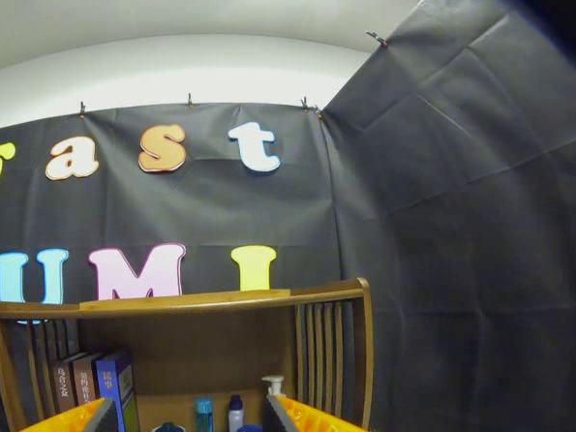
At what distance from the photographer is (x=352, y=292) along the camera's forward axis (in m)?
0.44

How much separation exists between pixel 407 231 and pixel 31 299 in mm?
1404

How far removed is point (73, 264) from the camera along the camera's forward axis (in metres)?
0.97

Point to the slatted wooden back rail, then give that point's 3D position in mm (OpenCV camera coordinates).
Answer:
(330, 349), at (100, 294, 583)

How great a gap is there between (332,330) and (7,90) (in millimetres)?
2573

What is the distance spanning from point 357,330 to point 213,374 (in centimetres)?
46.7

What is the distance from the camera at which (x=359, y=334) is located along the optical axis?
0.43 m

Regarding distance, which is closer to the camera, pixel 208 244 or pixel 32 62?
pixel 208 244

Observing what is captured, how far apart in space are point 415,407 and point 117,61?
267.2 cm

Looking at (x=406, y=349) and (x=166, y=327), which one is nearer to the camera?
(x=166, y=327)

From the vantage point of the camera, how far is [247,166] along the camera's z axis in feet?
4.67

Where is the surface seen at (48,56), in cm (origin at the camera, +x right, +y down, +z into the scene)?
(-167.2, -163.0, 170.3)

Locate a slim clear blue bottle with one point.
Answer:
(205,419)

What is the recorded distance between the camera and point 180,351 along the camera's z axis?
69.6cm

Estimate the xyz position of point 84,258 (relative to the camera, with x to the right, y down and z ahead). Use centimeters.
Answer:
(-75.1, 16.0, 99.9)

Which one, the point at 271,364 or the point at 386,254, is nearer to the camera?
the point at 271,364

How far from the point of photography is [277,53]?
2.10m

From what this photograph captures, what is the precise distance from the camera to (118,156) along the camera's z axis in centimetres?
125.6

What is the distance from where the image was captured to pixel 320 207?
4.609 ft
